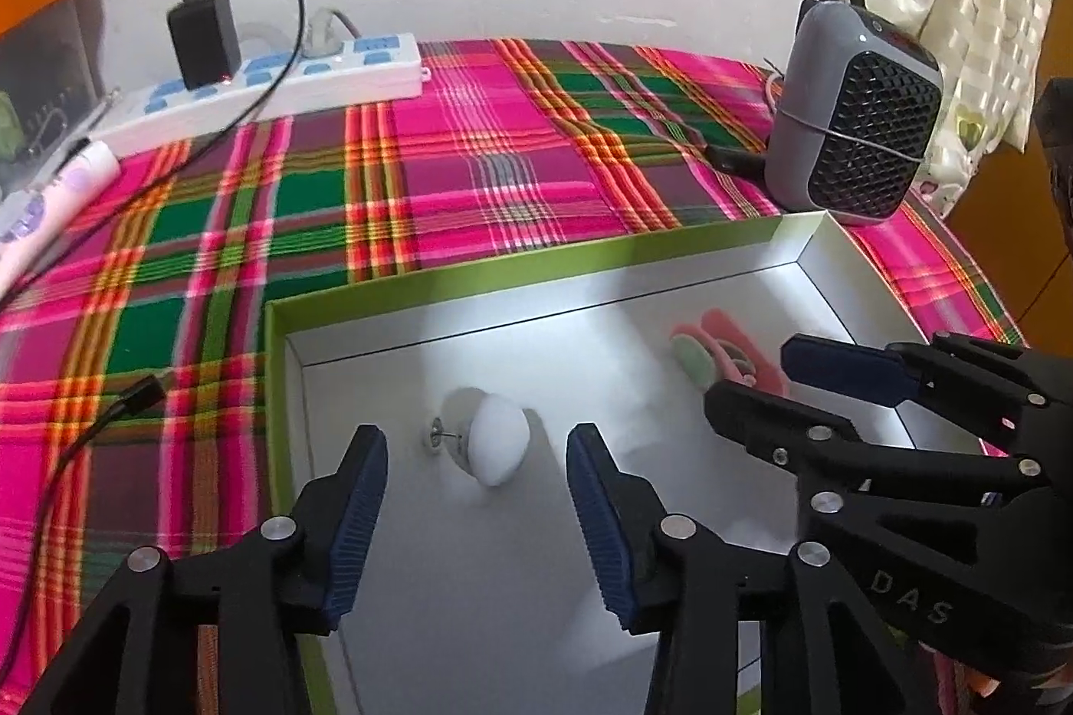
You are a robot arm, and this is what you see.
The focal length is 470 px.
Prompt: What's the distance from my viewpoint to the box seen at (477, 665)?
Options: 6 centimeters | 10 centimeters | 16 centimeters
Response: 10 centimeters

Prompt: I want to know how far the white bulb seen at (499, 433) is from the box seen at (477, 665).
Options: 7 centimeters | 14 centimeters
Response: 7 centimeters

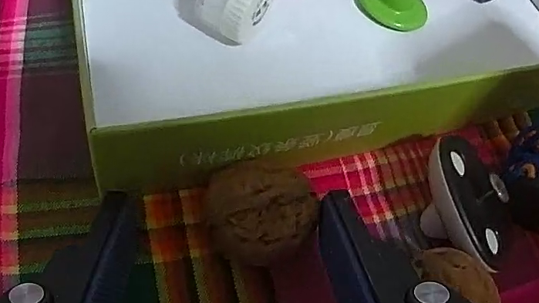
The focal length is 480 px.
Prompt: What's the distance from my viewpoint to the green-sided white cardboard box?
Options: 39 centimeters | 24 centimeters | 15 centimeters
Response: 15 centimeters

Prompt: I want to know how far the green-sided white cardboard box seen at (177, 102) is from the brown wrinkled walnut seen at (258, 210).
Options: 5 centimeters | 21 centimeters | 3 centimeters | 11 centimeters
Response: 5 centimeters

